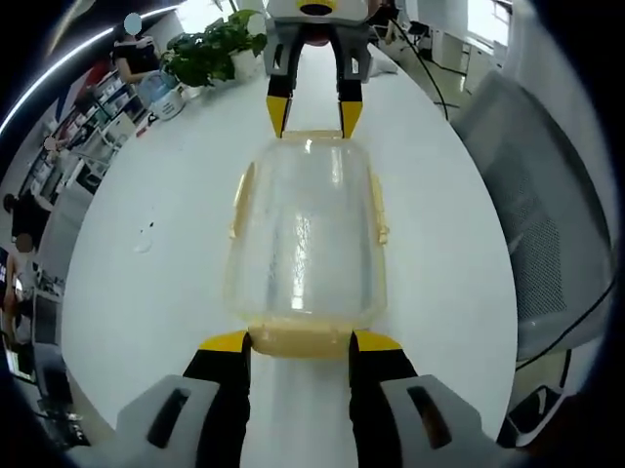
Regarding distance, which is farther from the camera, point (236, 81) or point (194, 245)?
point (236, 81)

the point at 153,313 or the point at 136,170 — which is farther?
the point at 136,170

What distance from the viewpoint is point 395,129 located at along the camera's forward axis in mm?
308

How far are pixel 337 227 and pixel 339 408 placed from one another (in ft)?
0.615

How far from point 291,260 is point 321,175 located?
88mm

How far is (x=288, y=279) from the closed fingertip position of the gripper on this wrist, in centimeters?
5.0

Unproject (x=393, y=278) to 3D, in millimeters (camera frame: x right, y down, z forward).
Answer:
(92, 47, 209)

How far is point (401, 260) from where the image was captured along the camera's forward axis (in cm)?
21.5

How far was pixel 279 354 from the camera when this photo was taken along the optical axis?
0.110m

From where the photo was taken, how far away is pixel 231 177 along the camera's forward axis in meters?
0.315

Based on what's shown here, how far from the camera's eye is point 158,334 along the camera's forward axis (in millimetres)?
219

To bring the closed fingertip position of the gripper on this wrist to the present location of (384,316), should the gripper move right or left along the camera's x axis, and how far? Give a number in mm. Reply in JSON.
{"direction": "right", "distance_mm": 81}

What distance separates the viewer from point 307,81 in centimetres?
44.3

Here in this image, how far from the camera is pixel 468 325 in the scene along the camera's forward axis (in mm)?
166

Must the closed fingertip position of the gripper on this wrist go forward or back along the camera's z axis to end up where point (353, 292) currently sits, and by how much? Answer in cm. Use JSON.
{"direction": "forward", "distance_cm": 3.5}

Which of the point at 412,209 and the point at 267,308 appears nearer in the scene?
the point at 267,308

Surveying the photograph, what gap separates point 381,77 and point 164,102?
70.8cm

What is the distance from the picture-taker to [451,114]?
0.297 m

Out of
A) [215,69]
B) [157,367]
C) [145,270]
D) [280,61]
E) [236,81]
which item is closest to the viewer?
[280,61]

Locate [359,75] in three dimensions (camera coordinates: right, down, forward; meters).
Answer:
(0.047, -0.147, 0.143)

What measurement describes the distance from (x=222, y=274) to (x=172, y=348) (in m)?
0.138

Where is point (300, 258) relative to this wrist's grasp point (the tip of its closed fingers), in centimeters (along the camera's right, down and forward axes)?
(-0.5, -3.1, 5.0)

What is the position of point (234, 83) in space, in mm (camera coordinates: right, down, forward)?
(-255, -526, 537)

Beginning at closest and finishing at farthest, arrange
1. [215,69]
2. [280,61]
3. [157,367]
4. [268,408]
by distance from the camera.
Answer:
[280,61] → [268,408] → [157,367] → [215,69]

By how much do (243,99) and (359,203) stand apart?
484 mm

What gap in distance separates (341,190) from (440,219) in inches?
5.68

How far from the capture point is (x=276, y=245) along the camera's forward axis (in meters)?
0.180
